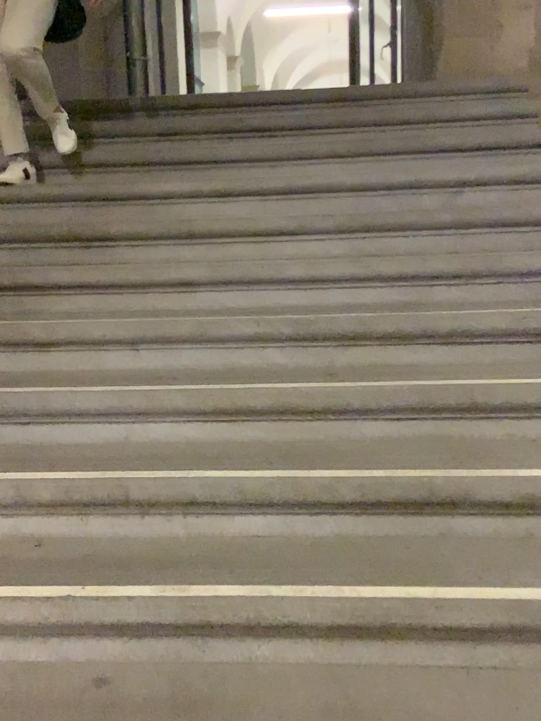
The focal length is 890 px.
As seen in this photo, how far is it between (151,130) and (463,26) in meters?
1.63

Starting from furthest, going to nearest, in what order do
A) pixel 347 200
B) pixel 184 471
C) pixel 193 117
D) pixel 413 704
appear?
pixel 193 117 → pixel 347 200 → pixel 184 471 → pixel 413 704

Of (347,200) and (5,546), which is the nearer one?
(5,546)

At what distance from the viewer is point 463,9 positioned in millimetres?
4401

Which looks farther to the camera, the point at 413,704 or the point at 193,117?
the point at 193,117

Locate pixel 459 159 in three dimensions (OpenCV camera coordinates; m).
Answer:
(0.78, -0.84, 3.70)

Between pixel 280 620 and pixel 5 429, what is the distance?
1.02 meters

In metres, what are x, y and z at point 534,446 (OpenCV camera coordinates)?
(0.64, 0.21, 2.12)

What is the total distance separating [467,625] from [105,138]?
9.98ft

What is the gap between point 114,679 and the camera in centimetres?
172

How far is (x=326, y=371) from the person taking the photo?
8.00 feet

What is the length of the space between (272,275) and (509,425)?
107cm

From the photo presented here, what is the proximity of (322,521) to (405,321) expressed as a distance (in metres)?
0.85

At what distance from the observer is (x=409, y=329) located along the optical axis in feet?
8.54

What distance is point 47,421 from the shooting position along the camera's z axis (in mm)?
2396

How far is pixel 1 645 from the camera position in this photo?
5.91ft

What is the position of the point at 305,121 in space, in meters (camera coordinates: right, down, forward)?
(0.16, -1.10, 4.11)

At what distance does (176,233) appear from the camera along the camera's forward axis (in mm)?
3286

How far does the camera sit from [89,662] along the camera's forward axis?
177cm

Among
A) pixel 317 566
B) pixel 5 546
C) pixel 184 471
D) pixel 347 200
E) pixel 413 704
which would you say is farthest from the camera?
pixel 347 200

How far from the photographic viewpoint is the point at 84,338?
2718mm

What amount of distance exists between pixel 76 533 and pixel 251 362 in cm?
72

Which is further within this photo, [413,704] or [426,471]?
[426,471]
